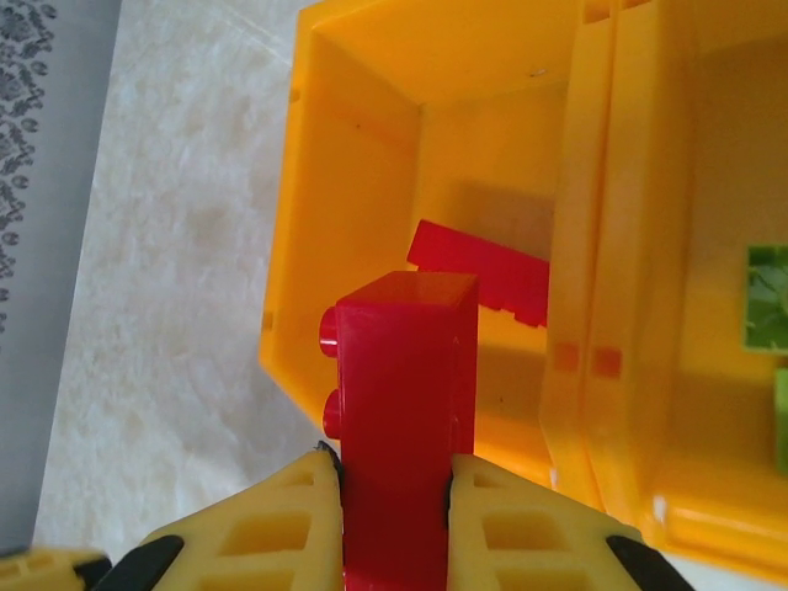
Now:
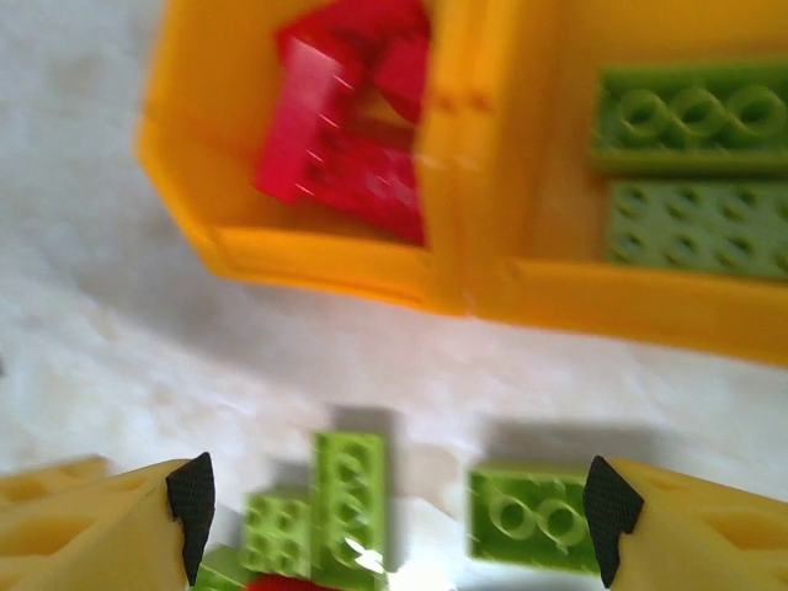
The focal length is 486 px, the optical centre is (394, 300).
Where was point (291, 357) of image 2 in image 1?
hidden
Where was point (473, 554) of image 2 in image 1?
out of view
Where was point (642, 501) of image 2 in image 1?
on the gripper
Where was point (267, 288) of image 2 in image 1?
hidden
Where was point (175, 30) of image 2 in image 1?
[288, 246]
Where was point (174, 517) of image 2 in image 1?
on the gripper
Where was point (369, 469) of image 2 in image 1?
out of view
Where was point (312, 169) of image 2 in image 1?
hidden
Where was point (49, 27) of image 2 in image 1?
[188, 182]
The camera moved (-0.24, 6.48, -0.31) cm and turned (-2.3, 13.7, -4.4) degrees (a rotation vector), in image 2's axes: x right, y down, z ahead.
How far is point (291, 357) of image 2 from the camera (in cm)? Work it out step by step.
Same point in image 1: hidden, so can't triangulate
Estimated depth ≈ 23.3 cm
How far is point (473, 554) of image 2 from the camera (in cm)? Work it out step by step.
Same point in image 1: out of view, so can't triangulate
Estimated depth ≈ 17.0 cm
